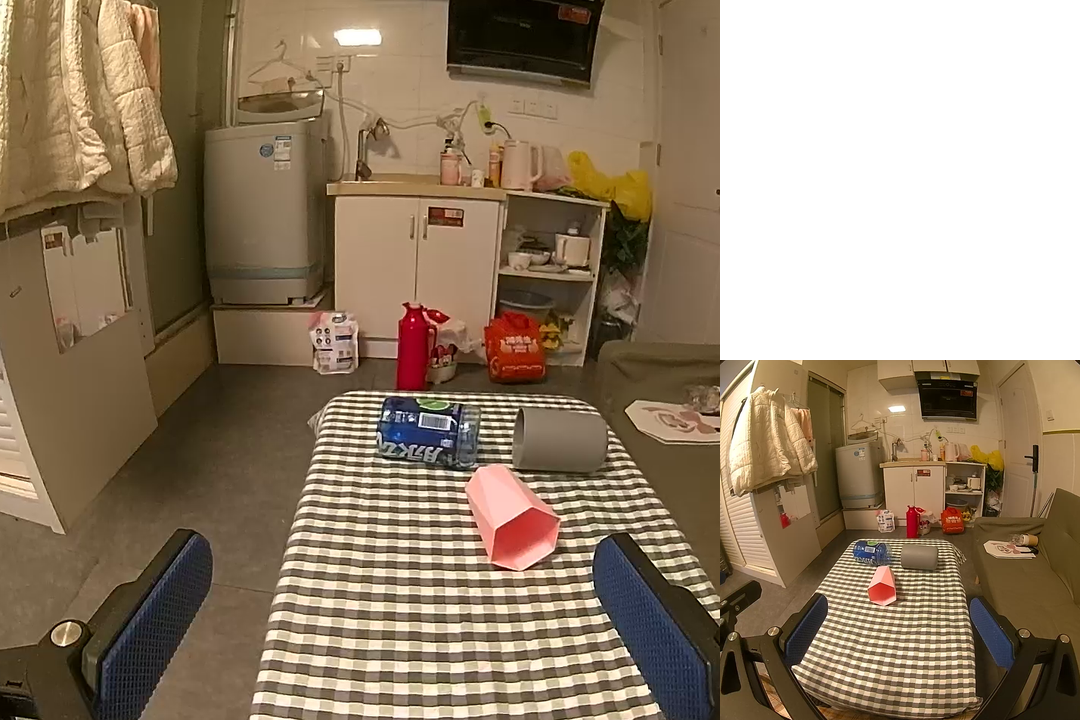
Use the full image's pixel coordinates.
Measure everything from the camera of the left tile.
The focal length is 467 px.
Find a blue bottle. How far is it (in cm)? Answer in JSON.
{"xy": [430, 433], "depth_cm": 50.1}
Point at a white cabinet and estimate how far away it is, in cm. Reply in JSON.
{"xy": [64, 339], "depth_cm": 99.7}
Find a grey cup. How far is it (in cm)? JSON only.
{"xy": [559, 441], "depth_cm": 49.3}
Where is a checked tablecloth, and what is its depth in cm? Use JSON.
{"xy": [441, 672], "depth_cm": 29.5}
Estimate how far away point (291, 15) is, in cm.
173.4
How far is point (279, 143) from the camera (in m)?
1.612
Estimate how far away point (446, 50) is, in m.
1.730
